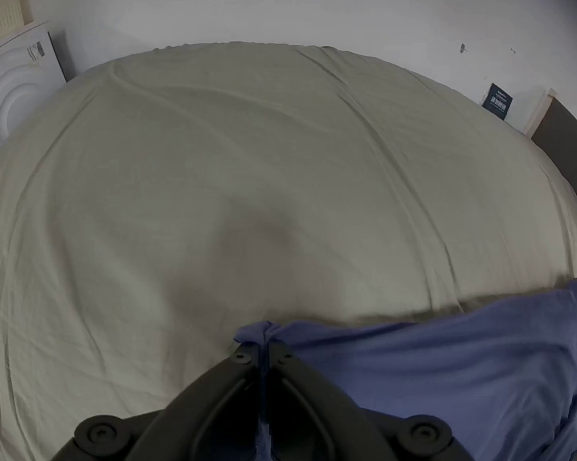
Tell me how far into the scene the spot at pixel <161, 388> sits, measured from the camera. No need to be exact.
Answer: The camera is 3 in from the spot at pixel <161, 388>.
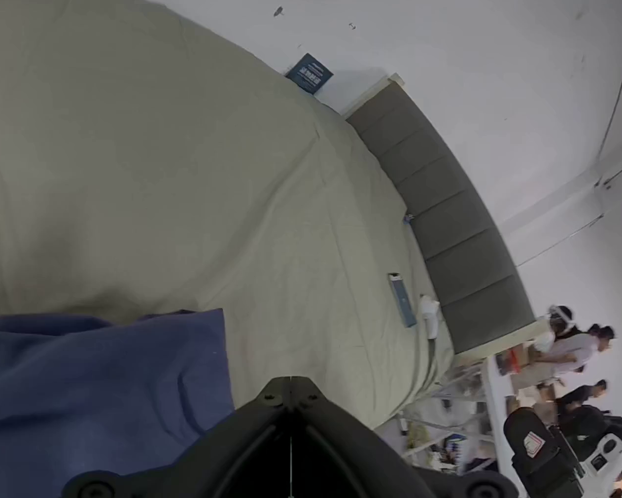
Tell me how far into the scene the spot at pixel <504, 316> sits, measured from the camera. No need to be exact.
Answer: The camera is 28 in from the spot at pixel <504, 316>.
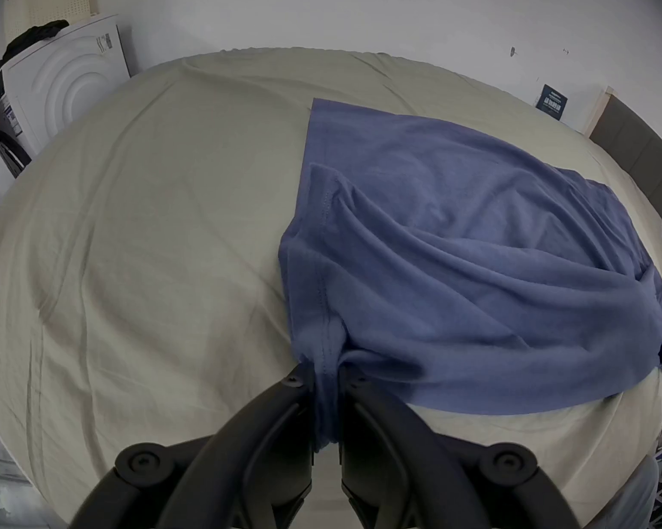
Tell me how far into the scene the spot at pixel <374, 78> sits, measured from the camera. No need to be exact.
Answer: The camera is 15 in from the spot at pixel <374, 78>.
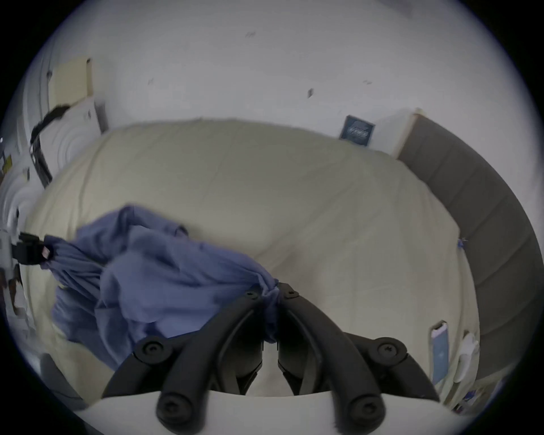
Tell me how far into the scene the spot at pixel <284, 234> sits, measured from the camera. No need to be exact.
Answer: The camera is 11 in from the spot at pixel <284, 234>.
